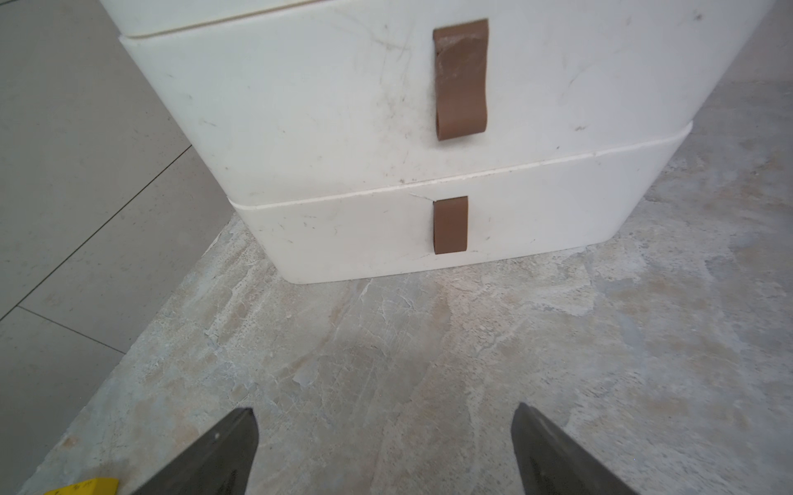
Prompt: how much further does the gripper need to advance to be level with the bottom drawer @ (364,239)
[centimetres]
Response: 10.1 centimeters

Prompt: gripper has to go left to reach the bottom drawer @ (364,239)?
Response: yes

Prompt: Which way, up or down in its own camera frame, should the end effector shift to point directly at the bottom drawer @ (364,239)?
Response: up

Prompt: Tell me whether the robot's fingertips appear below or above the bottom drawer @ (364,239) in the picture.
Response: below

